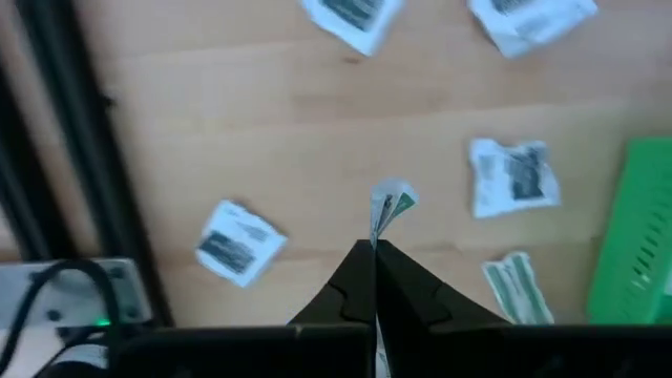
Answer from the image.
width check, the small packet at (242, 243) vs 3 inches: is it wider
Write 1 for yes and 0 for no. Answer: 0
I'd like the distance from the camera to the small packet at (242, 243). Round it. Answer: 9 inches
